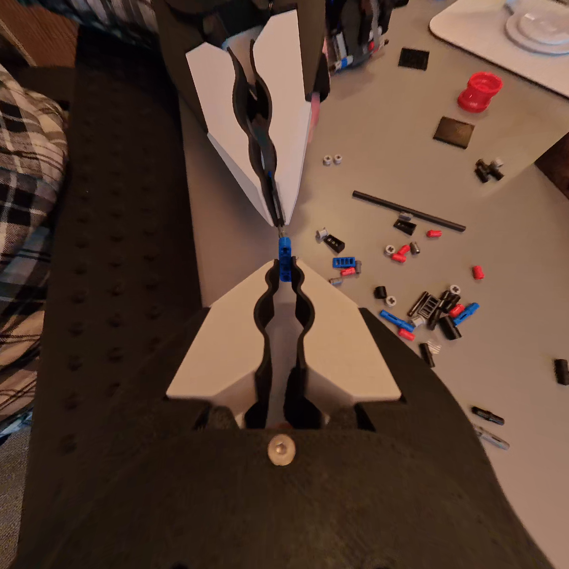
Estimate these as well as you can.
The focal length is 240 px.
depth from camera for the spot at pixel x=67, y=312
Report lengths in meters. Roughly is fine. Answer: 0.16 m.
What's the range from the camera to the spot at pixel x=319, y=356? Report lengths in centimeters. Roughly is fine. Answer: 7 cm.
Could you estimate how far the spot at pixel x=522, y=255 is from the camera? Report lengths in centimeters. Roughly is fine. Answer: 19 cm.
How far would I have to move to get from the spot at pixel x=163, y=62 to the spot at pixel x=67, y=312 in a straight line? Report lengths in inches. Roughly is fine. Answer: 11 in.
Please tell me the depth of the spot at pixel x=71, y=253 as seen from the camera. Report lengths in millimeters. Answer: 171 mm.
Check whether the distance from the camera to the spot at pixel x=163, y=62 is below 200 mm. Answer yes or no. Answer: No.
